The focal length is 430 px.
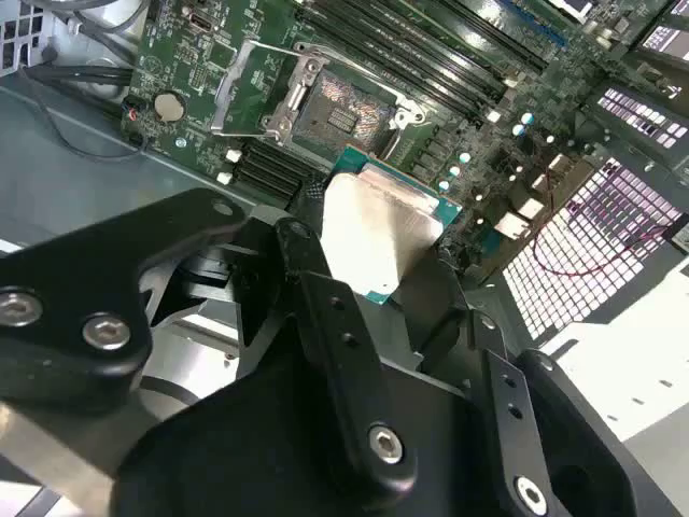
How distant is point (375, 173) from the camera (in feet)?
0.468

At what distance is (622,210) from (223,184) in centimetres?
27.8

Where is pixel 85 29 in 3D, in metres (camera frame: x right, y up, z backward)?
(-0.177, 0.156, -0.290)

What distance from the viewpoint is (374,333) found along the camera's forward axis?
0.304 meters

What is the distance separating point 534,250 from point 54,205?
303 mm

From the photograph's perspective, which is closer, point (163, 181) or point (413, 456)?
point (413, 456)

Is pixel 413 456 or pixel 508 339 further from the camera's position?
pixel 508 339

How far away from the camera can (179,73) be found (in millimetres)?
293

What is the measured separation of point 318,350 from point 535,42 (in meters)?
0.284

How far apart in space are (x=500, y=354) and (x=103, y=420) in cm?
8.6

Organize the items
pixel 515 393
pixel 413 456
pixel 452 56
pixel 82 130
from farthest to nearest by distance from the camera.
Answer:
pixel 82 130
pixel 452 56
pixel 515 393
pixel 413 456

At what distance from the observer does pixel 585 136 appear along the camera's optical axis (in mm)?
303

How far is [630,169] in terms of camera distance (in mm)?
263

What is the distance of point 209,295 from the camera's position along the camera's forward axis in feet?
0.361

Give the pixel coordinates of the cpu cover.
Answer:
(228, 91)

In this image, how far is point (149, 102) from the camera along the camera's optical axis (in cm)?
30.5

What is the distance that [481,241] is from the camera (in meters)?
0.363

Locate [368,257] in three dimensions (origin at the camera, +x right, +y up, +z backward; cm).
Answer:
(0.9, 0.0, -14.7)
